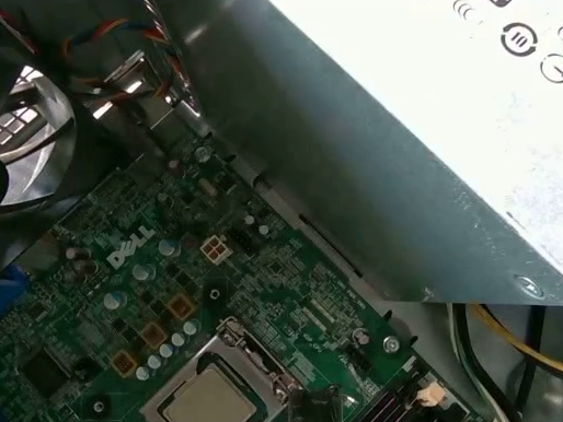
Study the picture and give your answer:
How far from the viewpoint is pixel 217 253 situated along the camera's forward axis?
20.5cm

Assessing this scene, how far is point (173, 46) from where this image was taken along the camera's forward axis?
16.8cm

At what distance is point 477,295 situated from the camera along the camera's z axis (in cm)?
10.9

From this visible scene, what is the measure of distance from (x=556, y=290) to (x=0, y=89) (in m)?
0.136

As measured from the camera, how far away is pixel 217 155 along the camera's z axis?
22.4 cm

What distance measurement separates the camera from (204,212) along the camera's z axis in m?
0.217

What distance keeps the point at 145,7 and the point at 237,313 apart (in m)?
0.133

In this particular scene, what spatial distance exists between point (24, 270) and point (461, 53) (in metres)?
0.212

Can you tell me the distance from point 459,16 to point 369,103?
0.022 m

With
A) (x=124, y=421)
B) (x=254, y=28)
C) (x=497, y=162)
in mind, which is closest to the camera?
(x=497, y=162)

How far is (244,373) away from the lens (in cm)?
19.8

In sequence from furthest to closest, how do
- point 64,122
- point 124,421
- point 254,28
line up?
point 124,421 > point 64,122 > point 254,28

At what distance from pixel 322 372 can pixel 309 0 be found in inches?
6.56

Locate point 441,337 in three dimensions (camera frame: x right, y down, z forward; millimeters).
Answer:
(80, 63, 213)

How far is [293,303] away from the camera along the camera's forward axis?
20.8 cm

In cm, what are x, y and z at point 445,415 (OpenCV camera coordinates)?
(7.1, 8.9, 18.2)

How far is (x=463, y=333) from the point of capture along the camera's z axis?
19.5cm

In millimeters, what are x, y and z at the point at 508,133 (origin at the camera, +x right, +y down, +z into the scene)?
(39, -13, 75)

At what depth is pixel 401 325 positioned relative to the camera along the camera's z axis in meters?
0.214

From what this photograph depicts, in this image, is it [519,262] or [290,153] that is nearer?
[519,262]

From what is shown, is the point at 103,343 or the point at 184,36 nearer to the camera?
the point at 184,36

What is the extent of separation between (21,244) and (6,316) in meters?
0.069

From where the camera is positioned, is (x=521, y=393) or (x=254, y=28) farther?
(x=521, y=393)
